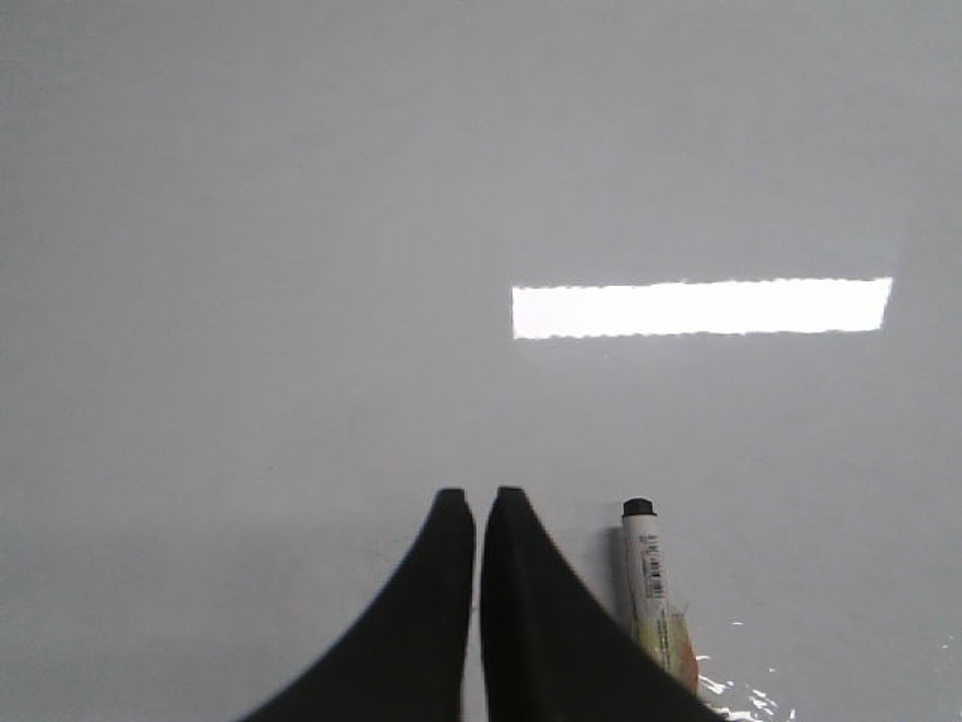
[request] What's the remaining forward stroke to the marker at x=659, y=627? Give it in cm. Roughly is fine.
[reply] 15 centimetres.
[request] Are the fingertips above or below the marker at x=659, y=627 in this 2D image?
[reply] Above.
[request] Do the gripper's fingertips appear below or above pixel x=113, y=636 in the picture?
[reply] Above.
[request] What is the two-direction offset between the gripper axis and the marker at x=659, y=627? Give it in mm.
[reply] Right: 77 millimetres and down: 154 millimetres.
